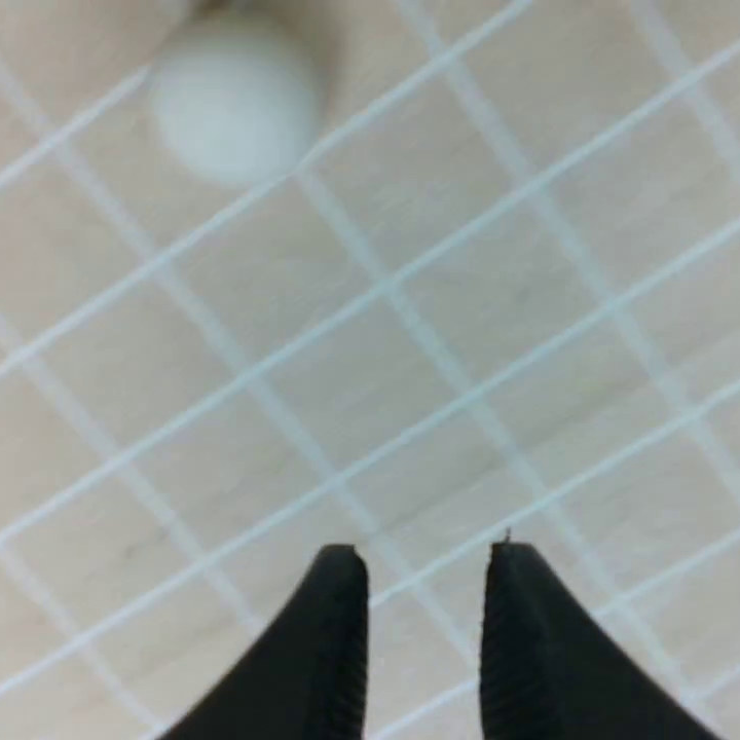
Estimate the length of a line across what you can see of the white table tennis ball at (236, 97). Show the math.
Actual span: about 4.1 cm
Edge pixels: (171, 41), (303, 155)
Span in pixels = sqrt((303 - 171)^2 + (155 - 41)^2) = 174 px
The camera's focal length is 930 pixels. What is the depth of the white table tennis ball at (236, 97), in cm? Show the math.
Depth = focal length * actual span / span in pixels = 930 * 4.1 / 174 = 21.9 cm
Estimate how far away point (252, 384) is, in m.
0.26
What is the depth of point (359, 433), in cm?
26.1
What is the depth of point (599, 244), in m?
0.25
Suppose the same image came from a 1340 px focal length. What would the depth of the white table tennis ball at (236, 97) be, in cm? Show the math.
Depth = focal length * actual span / span in pixels = 1340 * 4.1 / 174 = 31.6 cm
